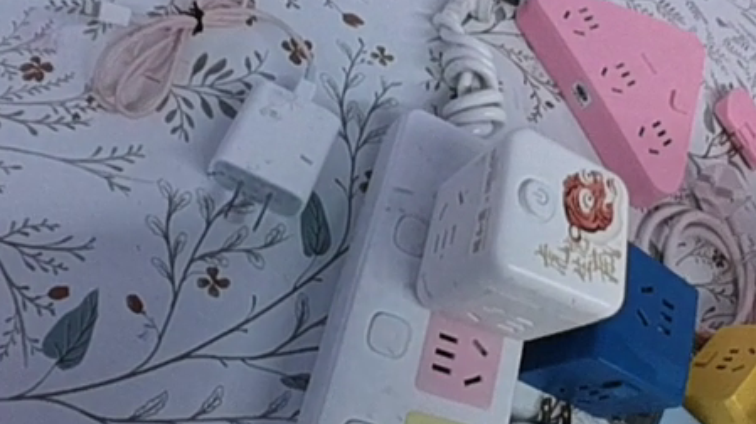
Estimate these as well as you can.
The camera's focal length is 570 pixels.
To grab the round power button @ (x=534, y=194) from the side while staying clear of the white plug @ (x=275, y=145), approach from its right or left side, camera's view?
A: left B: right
B
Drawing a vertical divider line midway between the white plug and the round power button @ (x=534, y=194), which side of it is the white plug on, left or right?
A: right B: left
B
